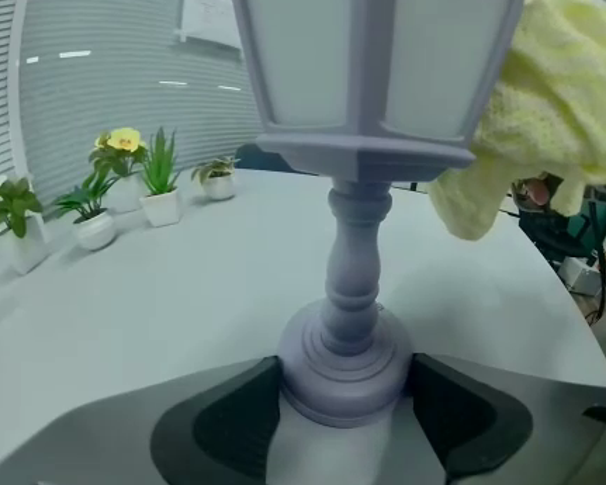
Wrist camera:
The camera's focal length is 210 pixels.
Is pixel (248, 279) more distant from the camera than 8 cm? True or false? True
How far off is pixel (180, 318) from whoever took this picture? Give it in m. Looks like 0.145 m.
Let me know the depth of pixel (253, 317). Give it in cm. Close to 14.5 cm.
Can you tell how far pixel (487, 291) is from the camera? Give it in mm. Estimated at 145 mm.
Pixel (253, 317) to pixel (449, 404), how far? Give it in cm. Looks like 12.6 cm.
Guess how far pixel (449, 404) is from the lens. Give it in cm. 5.1 cm from the camera.
